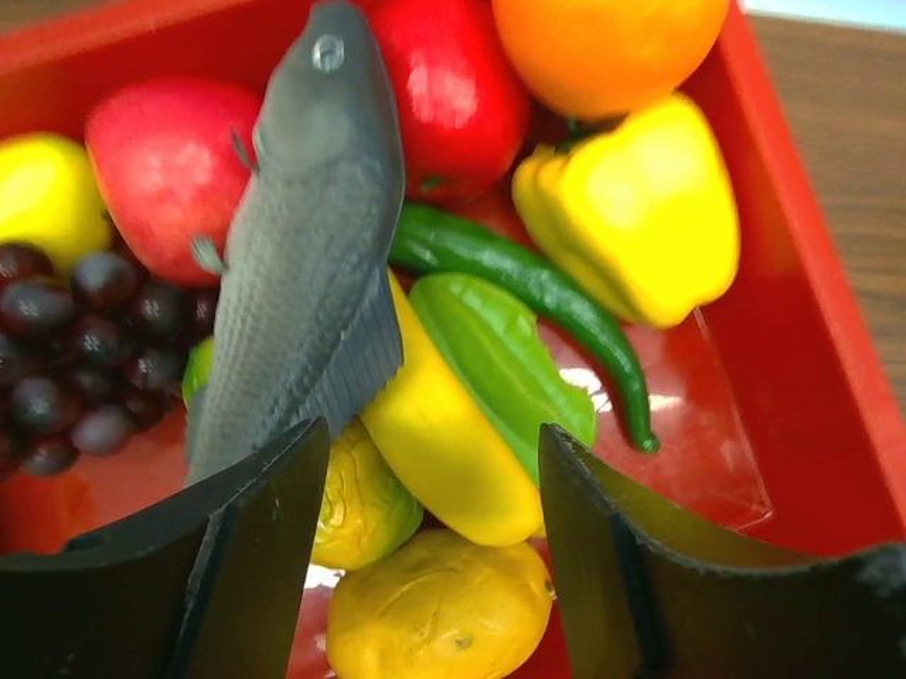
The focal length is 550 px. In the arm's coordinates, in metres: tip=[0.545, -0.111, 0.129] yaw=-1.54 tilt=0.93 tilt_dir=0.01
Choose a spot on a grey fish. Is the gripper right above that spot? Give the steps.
Grey fish: pixel (306, 328)
Going straight down, the gripper lands at: (433, 428)
Offset right in the picture ≈ -0.039 m
Offset up in the picture ≈ 0.030 m
Picture right, in the arm's axes = (cos(yaw), sin(yaw)) = (cos(-1.54), sin(-1.54)) = (0.031, -1.000)
Picture up, in the arm's axes = (-sin(yaw), cos(yaw)) = (1.000, 0.031)
Move = offset right * picture right + offset up * picture up = -0.039 * (0.031, -1.000) + 0.030 * (1.000, 0.031) = (0.029, 0.040) m
New position = tip + move = (0.545, -0.111) + (0.029, 0.040) = (0.574, -0.071) m
Length of the move = sqrt(0.029^2 + 0.040^2) = 0.049 m
Lined up (within 0.02 m)? 0.049 >= 0.02, so no
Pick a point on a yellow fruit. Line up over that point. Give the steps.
Yellow fruit: pixel (51, 205)
Going straight down, the gripper lands at: (433, 428)
Offset right in the picture ≈ -0.142 m
Offset up in the picture ≈ 0.079 m
Picture right, in the arm's axes = (cos(yaw), sin(yaw)) = (cos(-1.54), sin(-1.54)) = (0.031, -1.000)
Picture up, in the arm's axes = (-sin(yaw), cos(yaw)) = (1.000, 0.031)
Move = offset right * picture right + offset up * picture up = -0.142 * (0.031, -1.000) + 0.079 * (1.000, 0.031) = (0.075, 0.144) m
New position = tip + move = (0.545, -0.111) + (0.075, 0.144) = (0.620, 0.033) m
Length of the move = sqrt(0.075^2 + 0.144^2) = 0.162 m
Lined up to begin with (within 0.02 m)? 0.162 >= 0.02, so no
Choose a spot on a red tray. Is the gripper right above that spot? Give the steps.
Red tray: pixel (779, 423)
Going straight down, the gripper lands at: (433, 428)
Offset right in the picture ≈ 0.148 m
Offset up in the picture ≈ -0.003 m
Picture right, in the arm's axes = (cos(yaw), sin(yaw)) = (cos(-1.54), sin(-1.54)) = (0.031, -1.000)
Picture up, in the arm's axes = (-sin(yaw), cos(yaw)) = (1.000, 0.031)
Move = offset right * picture right + offset up * picture up = 0.148 * (0.031, -1.000) + (-0.003) * (1.000, 0.031) = (0.002, -0.148) m
New position = tip + move = (0.545, -0.111) + (0.002, -0.148) = (0.547, -0.259) m
Length of the move = sqrt(0.002^2 + (-0.148)^2) = 0.148 m
Lined up (within 0.02 m)? 0.148 >= 0.02, so no
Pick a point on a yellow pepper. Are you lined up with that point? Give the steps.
Yellow pepper: pixel (630, 211)
Going straight down, the gripper lands at: (433, 428)
Offset right in the picture ≈ 0.071 m
Offset up in the picture ≈ 0.077 m
Picture right, in the arm's axes = (cos(yaw), sin(yaw)) = (cos(-1.54), sin(-1.54)) = (0.031, -1.000)
Picture up, in the arm's axes = (-sin(yaw), cos(yaw)) = (1.000, 0.031)
Move = offset right * picture right + offset up * picture up = 0.071 * (0.031, -1.000) + 0.077 * (1.000, 0.031) = (0.079, -0.069) m
New position = tip + move = (0.545, -0.111) + (0.079, -0.069) = (0.624, -0.180) m
Length of the move = sqrt(0.079^2 + (-0.069)^2) = 0.105 m
Lined up (within 0.02 m)? 0.105 >= 0.02, so no
